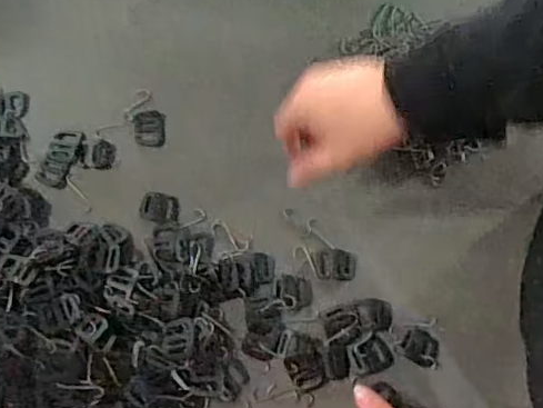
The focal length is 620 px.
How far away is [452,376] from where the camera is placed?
48.6 centimetres

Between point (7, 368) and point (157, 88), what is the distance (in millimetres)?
270

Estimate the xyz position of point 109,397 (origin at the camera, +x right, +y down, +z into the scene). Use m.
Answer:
(-0.127, 0.151, 0.481)

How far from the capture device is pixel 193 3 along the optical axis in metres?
0.580

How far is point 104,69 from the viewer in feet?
1.874

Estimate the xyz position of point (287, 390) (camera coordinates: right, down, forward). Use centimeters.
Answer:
(1.2, 15.0, 49.5)

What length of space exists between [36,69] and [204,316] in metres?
0.277

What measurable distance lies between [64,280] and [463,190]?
0.339 metres

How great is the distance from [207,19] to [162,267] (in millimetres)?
236

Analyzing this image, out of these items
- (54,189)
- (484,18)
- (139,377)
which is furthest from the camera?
(54,189)

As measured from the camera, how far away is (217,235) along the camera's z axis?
0.532 meters

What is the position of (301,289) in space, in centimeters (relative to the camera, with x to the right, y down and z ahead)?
(2.5, 7.1, 51.5)

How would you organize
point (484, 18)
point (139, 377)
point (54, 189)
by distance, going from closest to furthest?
point (484, 18), point (139, 377), point (54, 189)

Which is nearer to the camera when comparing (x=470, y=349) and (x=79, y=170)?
(x=470, y=349)

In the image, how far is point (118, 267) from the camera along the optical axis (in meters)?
0.514

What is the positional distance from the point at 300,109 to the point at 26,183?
260 mm

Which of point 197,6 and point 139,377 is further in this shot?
point 197,6

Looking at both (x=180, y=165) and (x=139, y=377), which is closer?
(x=139, y=377)

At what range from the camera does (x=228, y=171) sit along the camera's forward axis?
1.820ft

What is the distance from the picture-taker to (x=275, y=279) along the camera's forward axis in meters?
0.517

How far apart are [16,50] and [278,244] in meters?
0.304

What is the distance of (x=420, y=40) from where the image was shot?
573 millimetres

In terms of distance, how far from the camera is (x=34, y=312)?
1.586 ft
